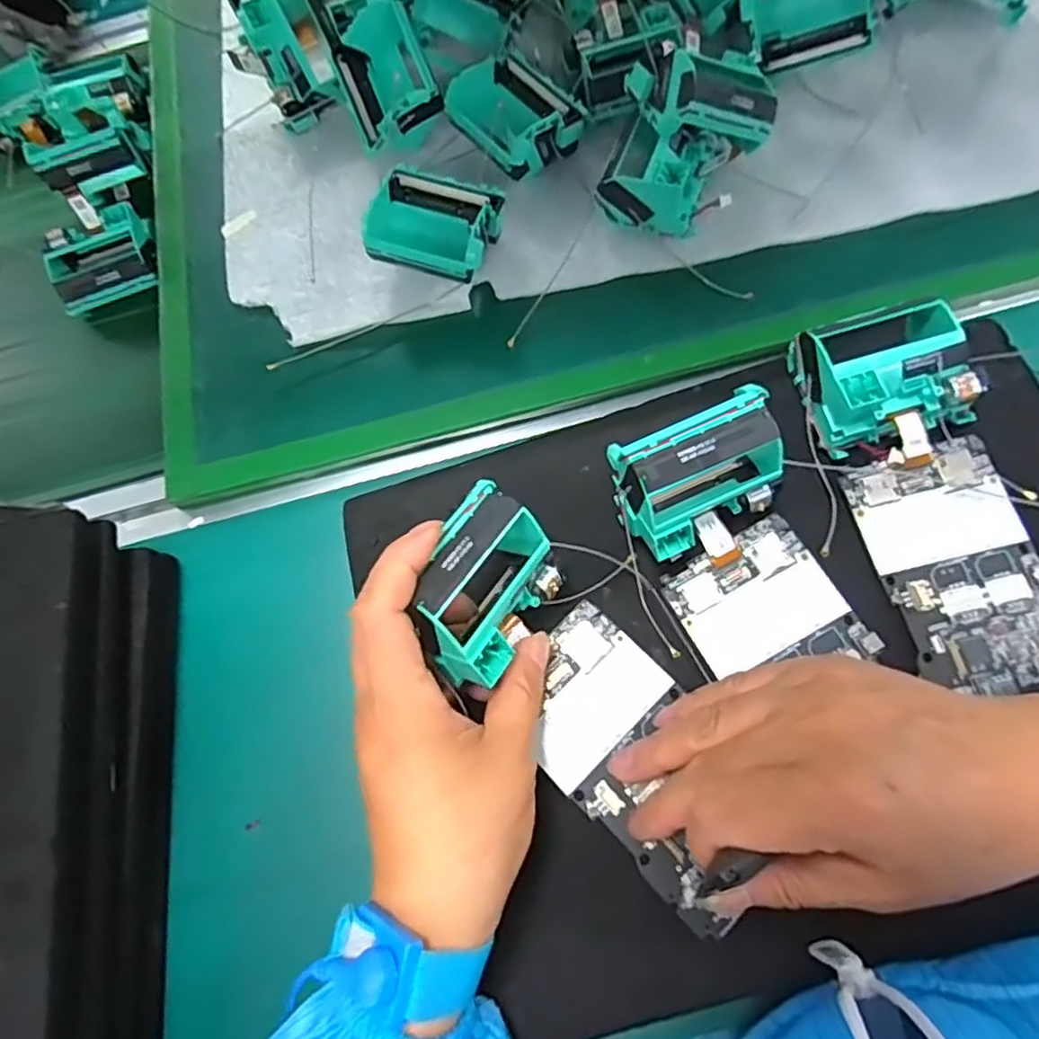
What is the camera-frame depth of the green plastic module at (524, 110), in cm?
42.4
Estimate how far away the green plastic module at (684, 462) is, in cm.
29.3
